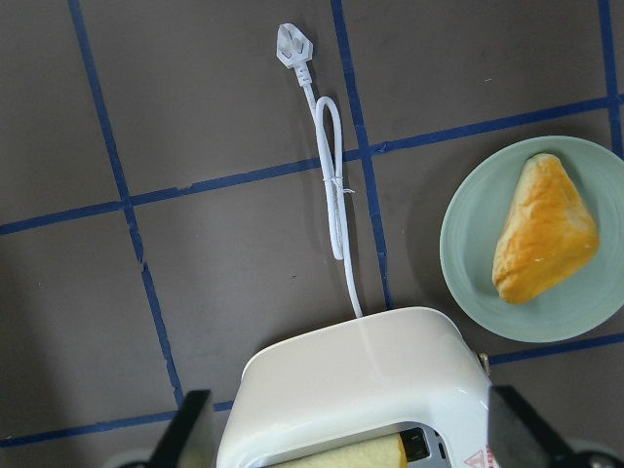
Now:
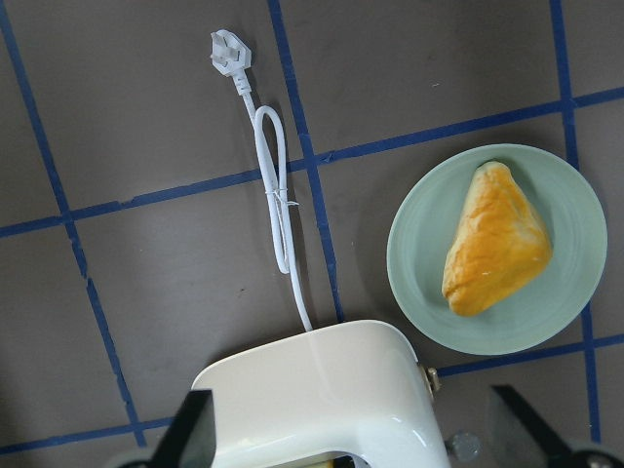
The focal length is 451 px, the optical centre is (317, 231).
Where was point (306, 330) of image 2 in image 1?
[357, 316]
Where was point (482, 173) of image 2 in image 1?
[533, 163]
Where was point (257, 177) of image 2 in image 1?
[313, 166]
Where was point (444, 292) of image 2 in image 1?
[494, 280]
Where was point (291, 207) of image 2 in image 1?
[346, 194]
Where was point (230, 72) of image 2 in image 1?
[293, 64]
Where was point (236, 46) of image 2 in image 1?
[301, 38]
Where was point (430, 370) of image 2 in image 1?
[481, 355]
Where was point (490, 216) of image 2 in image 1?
[543, 205]
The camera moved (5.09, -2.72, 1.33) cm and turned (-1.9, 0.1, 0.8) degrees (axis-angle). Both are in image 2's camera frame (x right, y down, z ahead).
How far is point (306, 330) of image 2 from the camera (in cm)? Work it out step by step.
Same point in image 1: (357, 316)
Lens distortion: small
Without the rotation = (357, 316) rotated by (1.9, -0.1, -0.8) degrees = (357, 300)
Shift in x = 357 - 306 = 51 px
Pixels from centre = 357 - 317 = 40 px
Depth = (focal length * move right - pixels from centre * move ahead) / shift = (451 * 5.09 - 40 * 1.33) / 51 = (2295.59 - 53.2) / 51 = 2242.39 / 51 = 44.0 cm
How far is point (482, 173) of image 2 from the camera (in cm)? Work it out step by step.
Same point in image 1: (533, 163)
Lens distortion: small
Without the rotation = (533, 163) rotated by (1.9, -0.1, -0.8) degrees = (532, 145)
Shift in x = 532 - 482 = 50 px
Pixels from centre = 532 - 317 = 215 px
Depth = (focal length * move right - pixels from centre * move ahead) / shift = (451 * 5.09 - 215 * 1.33) / 50 = (2295.59 - 285.95) / 50 = 2009.64 / 50 = 40.2 cm
